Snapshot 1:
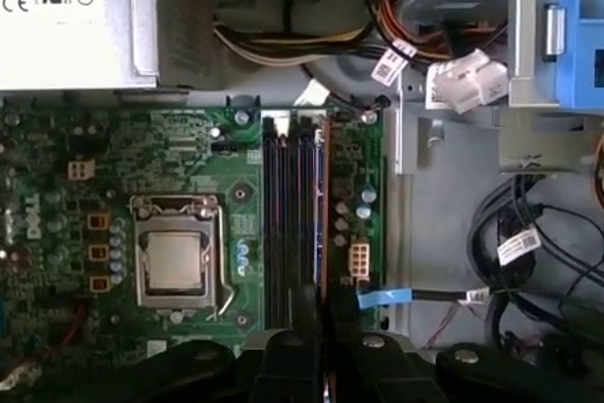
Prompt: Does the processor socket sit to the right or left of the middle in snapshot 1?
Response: left

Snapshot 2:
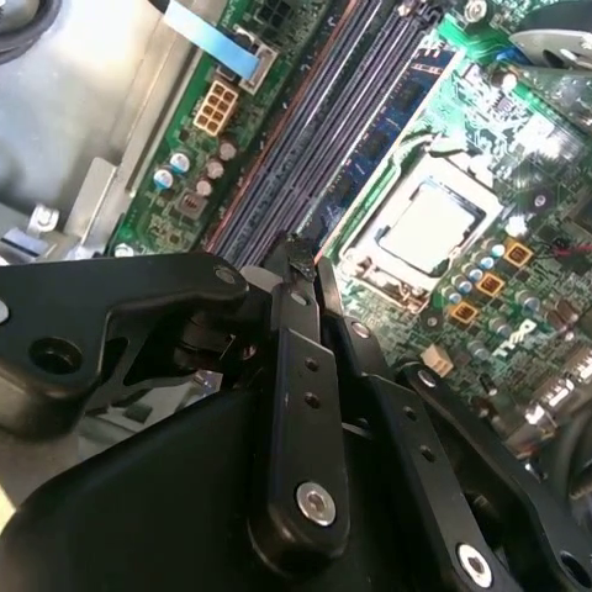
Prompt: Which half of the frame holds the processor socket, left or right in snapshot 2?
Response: right

